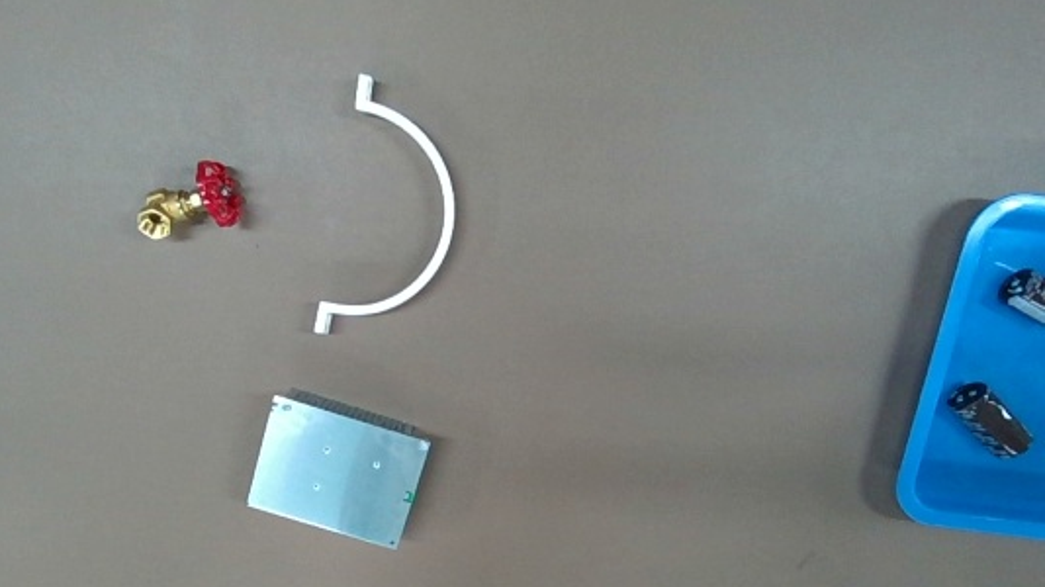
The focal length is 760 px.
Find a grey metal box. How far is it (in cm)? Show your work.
Pixel: (337, 468)
Opposite edges: (263, 445), (415, 490)
Span in the image = sqrt((415 - 263)^2 + (490 - 445)^2) = 159 px
Physical span: about 12.8 cm
Distance from the camera = focal length * physical span / span in the image = 760 * 12.8 / 159 = 61.2 cm
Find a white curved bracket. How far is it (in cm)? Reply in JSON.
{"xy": [329, 310], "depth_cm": 60.0}
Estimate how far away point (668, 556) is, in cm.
66.2
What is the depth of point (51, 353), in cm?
63.9
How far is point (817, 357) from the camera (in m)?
0.62
